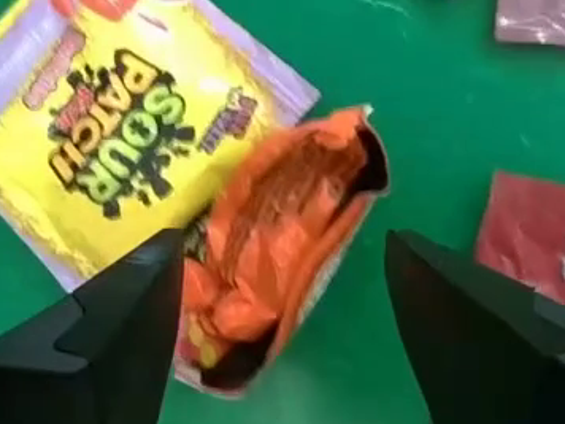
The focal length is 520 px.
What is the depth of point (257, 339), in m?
0.125
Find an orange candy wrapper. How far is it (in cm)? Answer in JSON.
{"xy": [275, 229], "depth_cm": 12.7}
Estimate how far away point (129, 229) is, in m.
0.135
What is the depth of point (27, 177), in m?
0.139
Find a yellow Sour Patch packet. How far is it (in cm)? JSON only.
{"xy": [100, 138], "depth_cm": 13.7}
